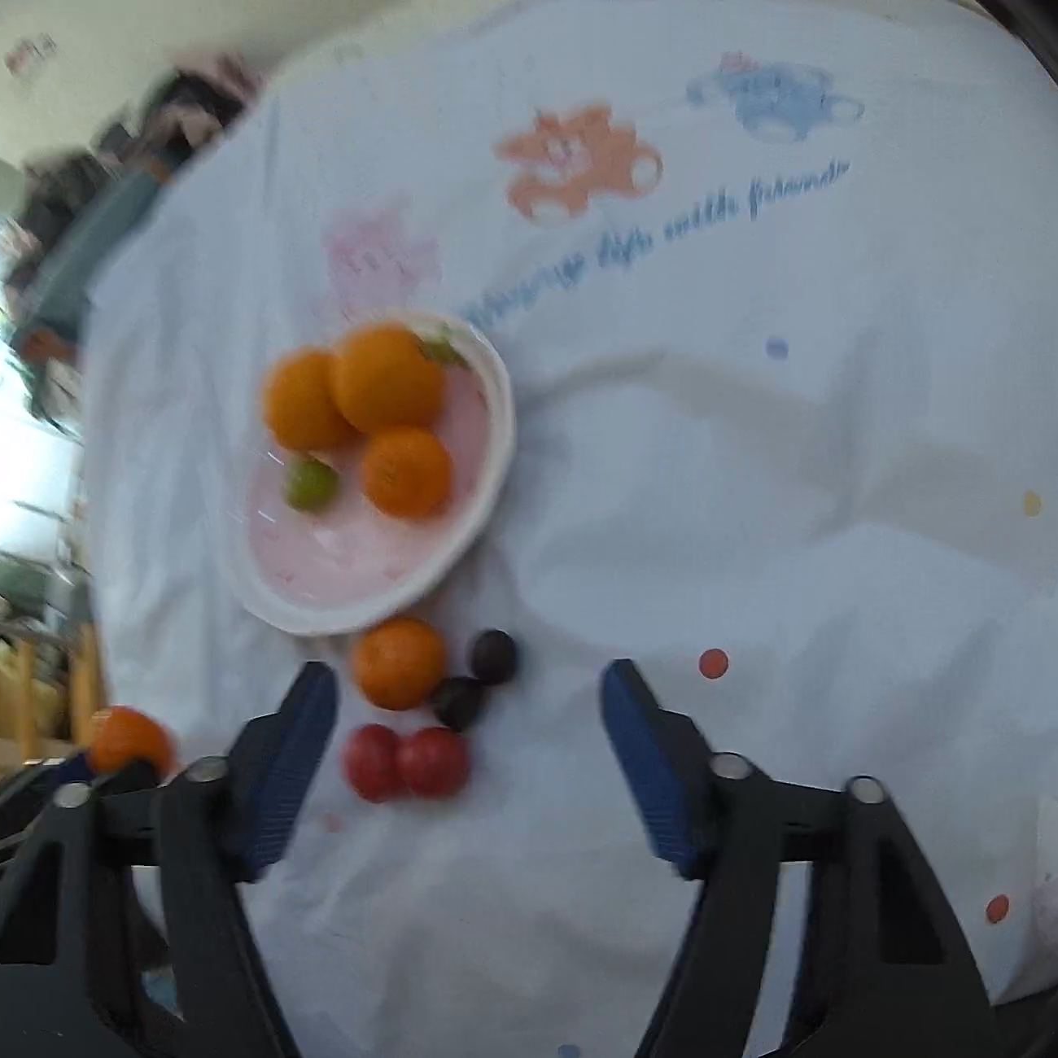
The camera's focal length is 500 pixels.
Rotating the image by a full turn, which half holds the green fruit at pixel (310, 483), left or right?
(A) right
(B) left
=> B
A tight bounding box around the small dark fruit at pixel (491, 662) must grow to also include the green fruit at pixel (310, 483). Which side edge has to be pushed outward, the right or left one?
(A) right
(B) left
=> B
